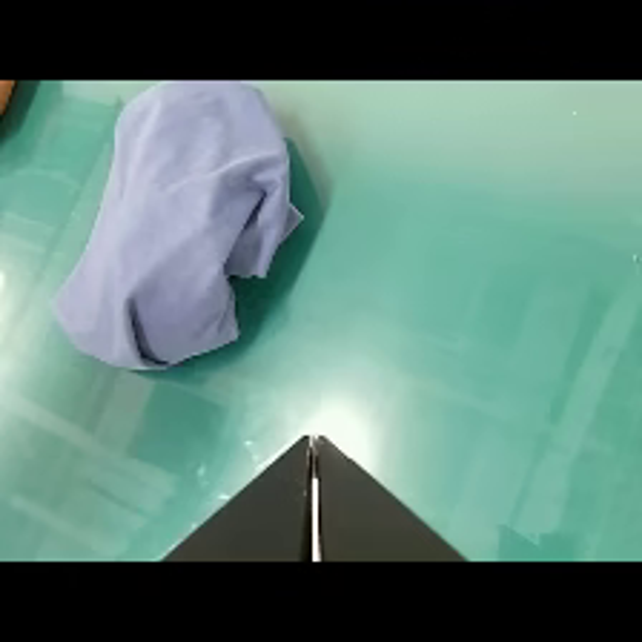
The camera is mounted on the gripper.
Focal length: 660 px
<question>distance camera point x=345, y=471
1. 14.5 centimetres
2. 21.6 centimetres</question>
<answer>1. 14.5 centimetres</answer>
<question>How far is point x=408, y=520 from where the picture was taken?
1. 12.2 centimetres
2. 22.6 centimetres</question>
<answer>1. 12.2 centimetres</answer>
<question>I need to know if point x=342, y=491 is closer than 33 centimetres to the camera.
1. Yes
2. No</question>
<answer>1. Yes</answer>
